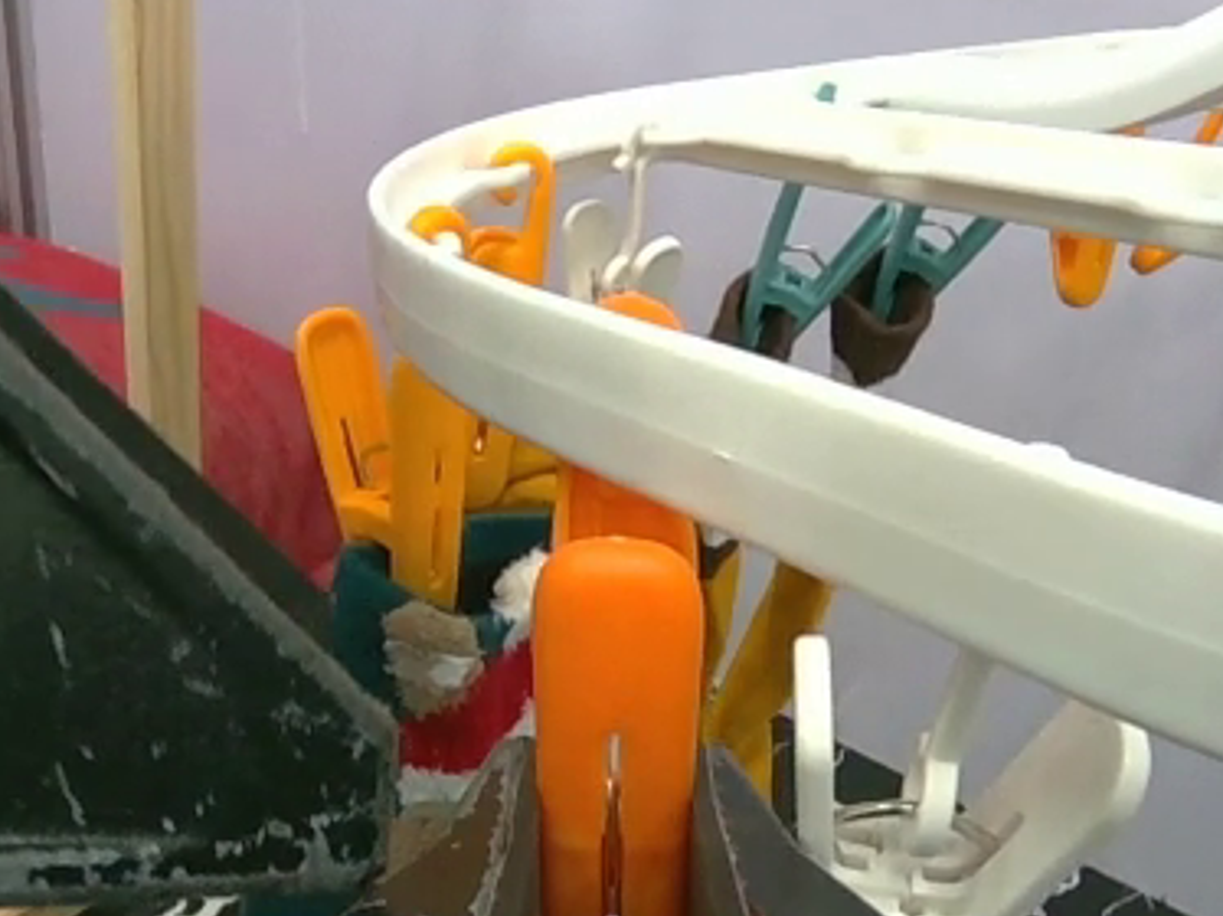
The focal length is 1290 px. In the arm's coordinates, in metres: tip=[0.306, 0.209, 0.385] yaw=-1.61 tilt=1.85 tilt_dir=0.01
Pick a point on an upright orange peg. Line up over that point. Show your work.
Upright orange peg: at (616, 757)
Where the gripper would land: (619, 773)
Error right in the picture: about -0.003 m
Error up in the picture: about -0.022 m
Picture right, in the arm's axes = (cos(yaw), sin(yaw)) = (cos(-1.61), sin(-1.61)) = (-0.039, -0.999)
Picture up, in the arm's axes = (-sin(yaw), cos(yaw)) = (0.999, -0.039)
Move = error right * picture right + error up * picture up = -0.003 * (-0.039, -0.999) + (-0.022) * (0.999, -0.039) = (-0.022, 0.004) m
Target = tip + move = (0.306, 0.209) + (-0.022, 0.004) = (0.284, 0.213) m
Length of the move = sqrt((-0.022)^2 + 0.004^2) = 0.022 m
Lined up before moving (within 0.02 m)? 0.022 >= 0.02, so no
